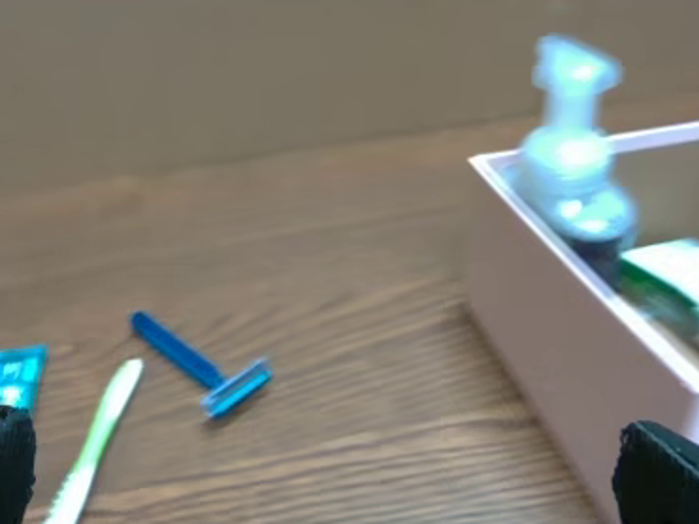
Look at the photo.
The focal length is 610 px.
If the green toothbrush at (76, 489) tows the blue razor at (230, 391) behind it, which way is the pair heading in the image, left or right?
Left
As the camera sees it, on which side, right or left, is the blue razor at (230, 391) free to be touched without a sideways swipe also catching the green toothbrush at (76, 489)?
Right
